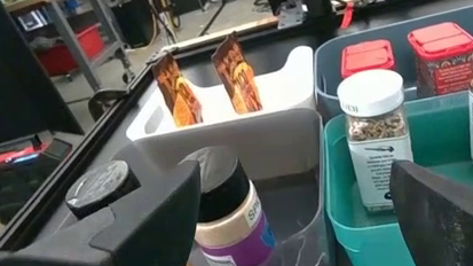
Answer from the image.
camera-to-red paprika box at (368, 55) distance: 35.7 cm
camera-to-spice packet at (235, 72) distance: 39.4 cm
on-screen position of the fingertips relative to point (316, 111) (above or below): below
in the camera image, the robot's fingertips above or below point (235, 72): below
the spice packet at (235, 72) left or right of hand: left
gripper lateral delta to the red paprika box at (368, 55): right by 9.0 cm
